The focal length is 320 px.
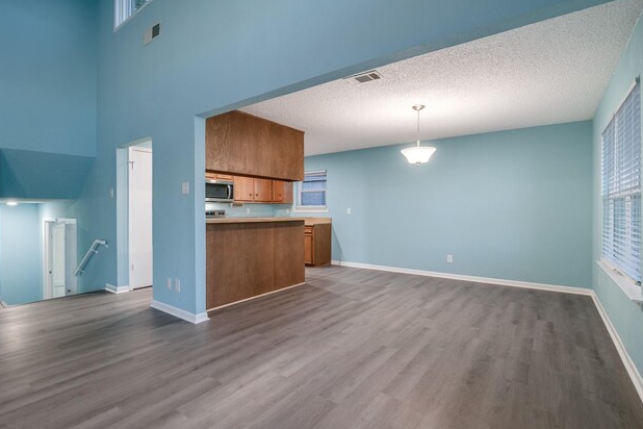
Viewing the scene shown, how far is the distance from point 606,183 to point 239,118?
4.33 metres

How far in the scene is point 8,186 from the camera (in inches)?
181

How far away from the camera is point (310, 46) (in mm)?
2345

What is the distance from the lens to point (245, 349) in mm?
2654

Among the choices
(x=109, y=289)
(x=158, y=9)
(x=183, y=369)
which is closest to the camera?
(x=183, y=369)

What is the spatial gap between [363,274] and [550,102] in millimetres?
3674

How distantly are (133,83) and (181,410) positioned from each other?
13.1 feet

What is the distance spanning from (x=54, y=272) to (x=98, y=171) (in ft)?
11.4

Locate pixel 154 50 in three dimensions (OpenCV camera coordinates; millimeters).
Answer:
(-2012, -1973, 3857)

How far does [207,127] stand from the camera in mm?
3803

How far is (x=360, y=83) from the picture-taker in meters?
3.20

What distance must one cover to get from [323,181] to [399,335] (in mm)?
4689

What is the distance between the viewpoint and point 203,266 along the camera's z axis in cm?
336

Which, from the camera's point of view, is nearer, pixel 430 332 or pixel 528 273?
pixel 430 332

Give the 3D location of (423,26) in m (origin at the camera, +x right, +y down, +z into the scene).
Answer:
(0.58, -1.07, 1.84)

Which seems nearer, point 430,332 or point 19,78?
point 430,332

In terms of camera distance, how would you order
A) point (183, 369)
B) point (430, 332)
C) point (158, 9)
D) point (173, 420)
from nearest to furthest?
point (173, 420) < point (183, 369) < point (430, 332) < point (158, 9)

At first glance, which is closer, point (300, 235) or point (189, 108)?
point (189, 108)

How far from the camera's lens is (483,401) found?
1.95 m

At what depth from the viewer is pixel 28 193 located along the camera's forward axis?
487 cm

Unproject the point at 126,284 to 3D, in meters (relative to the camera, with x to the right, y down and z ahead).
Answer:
(-2.78, 1.00, 4.56)

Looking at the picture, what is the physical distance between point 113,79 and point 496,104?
512cm

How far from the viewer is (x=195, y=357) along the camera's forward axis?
8.24 feet
